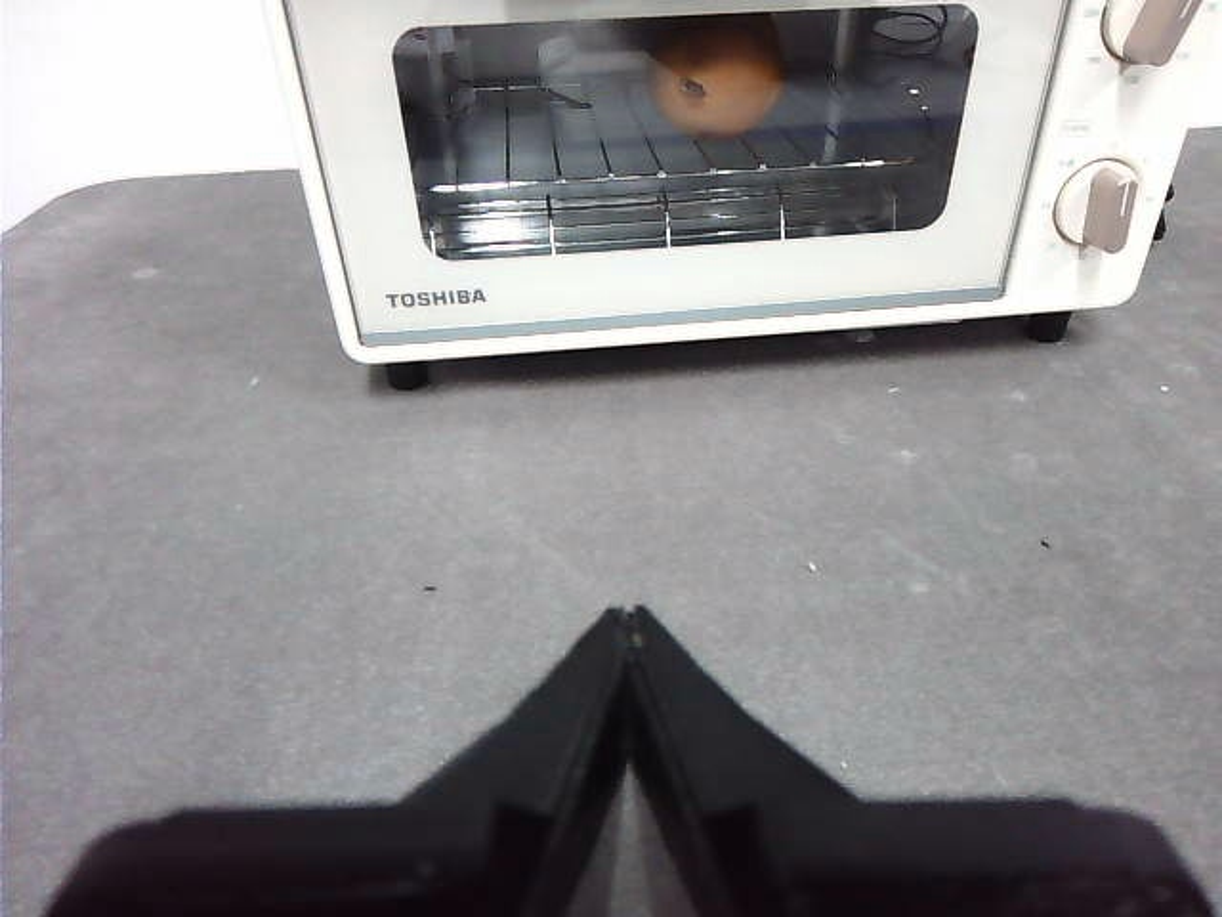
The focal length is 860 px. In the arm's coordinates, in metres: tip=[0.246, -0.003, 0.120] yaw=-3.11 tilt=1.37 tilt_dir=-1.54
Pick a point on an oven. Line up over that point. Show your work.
Oven: pixel (527, 191)
Going straight down, the gripper lands: below the picture
Error right in the picture: about -0.040 m
Error up in the picture: about 0.269 m
Picture right, in the arm's axes = (cos(yaw), sin(yaw)) = (cos(-3.11), sin(-3.11)) = (-1.000, -0.032)
Picture up, in the arm's axes = (-sin(yaw), cos(yaw)) = (0.032, -1.000)
Move = error right * picture right + error up * picture up = -0.040 * (-1.000, -0.032) + 0.269 * (0.032, -1.000) = (0.049, -0.268) m
New position = tip + move = (0.246, -0.003) + (0.049, -0.268) = (0.295, -0.271) m
Distance to move = sqrt(0.049^2 + (-0.268)^2) = 0.272 m
Lined up before the move (within 0.02 m)? 0.272 >= 0.02, so no
